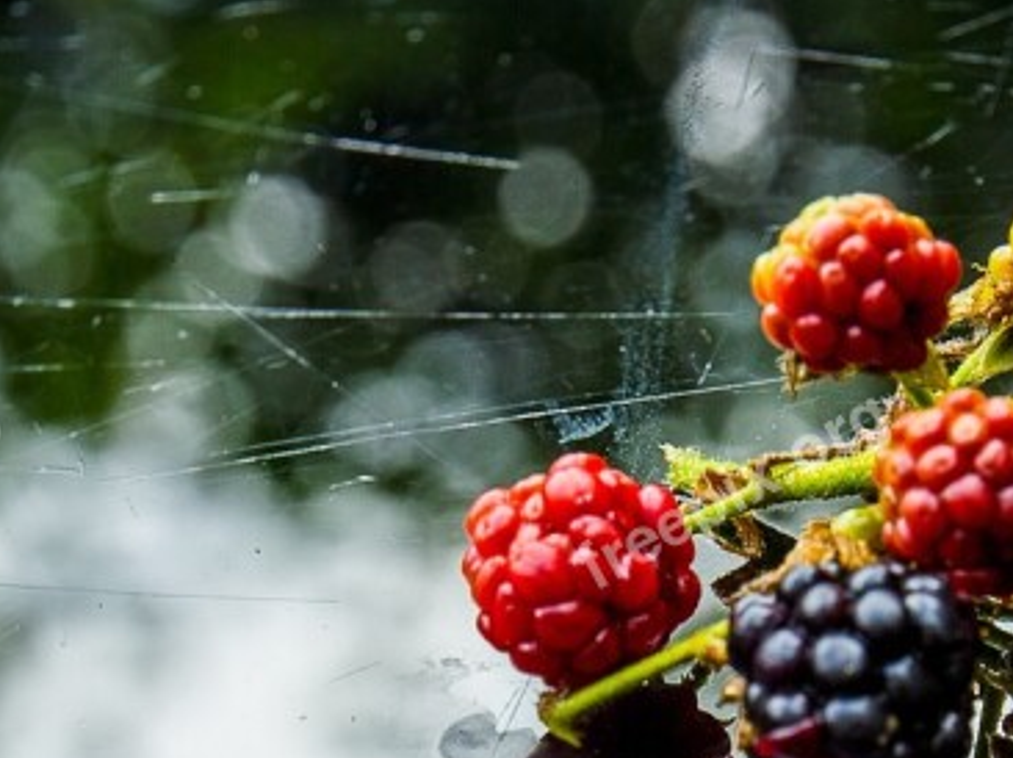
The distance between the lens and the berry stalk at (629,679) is two hundred six millimetres.
